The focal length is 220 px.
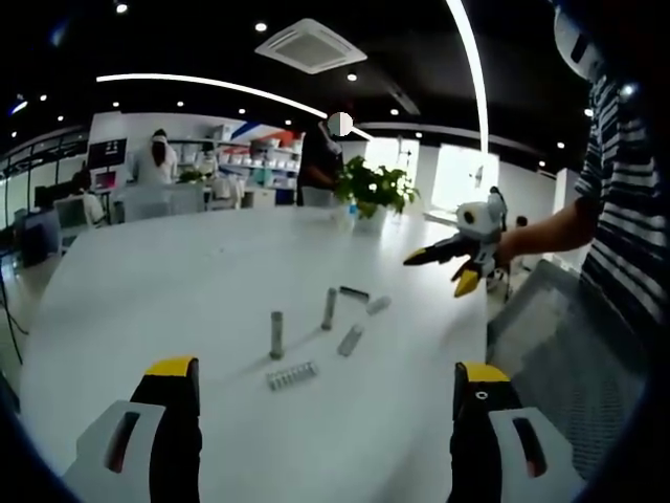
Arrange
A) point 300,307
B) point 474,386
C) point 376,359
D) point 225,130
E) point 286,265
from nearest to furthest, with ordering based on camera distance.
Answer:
point 474,386
point 376,359
point 300,307
point 286,265
point 225,130

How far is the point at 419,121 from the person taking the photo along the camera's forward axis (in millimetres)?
3846

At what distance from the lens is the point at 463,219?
339 millimetres

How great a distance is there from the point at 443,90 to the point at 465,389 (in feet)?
14.016

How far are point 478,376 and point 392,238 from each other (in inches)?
34.00

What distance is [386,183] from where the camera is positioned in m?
0.863

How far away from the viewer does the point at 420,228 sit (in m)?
1.342

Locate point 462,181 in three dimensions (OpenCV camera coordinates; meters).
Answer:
(2.817, -1.686, 3.972)

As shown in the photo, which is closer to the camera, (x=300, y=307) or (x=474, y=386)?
(x=474, y=386)

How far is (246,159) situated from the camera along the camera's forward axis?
4099mm

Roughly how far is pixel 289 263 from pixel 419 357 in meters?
0.345

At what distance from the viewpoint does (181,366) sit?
0.078m

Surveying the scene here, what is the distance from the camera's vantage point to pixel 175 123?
3.107 meters

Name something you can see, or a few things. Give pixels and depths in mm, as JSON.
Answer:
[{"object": "green plant", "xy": [375, 189], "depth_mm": 889}]

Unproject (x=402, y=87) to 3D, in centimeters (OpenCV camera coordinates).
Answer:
(124.3, -302.0, 286.8)

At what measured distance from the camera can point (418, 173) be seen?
4565mm

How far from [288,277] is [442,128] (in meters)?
4.933

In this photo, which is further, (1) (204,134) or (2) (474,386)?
(1) (204,134)
